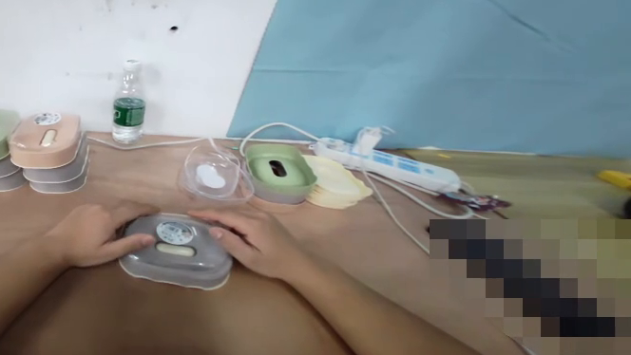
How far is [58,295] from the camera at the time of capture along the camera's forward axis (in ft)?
0.932

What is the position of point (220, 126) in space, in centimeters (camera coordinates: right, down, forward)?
(-17.0, -13.2, 65.5)

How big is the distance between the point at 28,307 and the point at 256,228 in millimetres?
265

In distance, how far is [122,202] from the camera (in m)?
0.346

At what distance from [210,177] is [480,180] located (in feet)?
1.791

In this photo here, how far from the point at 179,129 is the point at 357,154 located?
35.4 cm

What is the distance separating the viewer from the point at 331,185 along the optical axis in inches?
23.52

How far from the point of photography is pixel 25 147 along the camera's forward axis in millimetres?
280

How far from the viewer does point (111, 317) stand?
301 millimetres

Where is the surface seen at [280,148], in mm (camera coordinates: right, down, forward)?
(-48, -63, 597)

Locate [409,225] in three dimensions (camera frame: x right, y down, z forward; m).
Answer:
(0.124, 0.089, 0.643)

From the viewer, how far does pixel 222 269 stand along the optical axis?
0.380m

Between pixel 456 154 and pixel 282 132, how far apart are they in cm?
40.9

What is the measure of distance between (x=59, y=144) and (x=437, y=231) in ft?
1.943

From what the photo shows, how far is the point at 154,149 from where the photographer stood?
0.545 meters

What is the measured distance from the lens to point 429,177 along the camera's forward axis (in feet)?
2.525

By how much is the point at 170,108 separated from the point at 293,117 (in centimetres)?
27.0

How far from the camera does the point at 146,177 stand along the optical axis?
47.9cm
